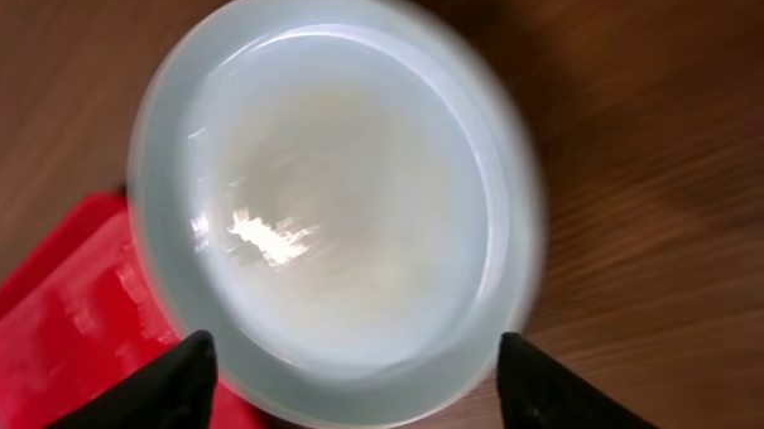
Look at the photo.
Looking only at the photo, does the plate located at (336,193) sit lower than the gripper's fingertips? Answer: No.
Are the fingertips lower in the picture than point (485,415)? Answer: No.
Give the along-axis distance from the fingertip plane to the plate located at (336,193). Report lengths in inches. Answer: 3.7 in forward.
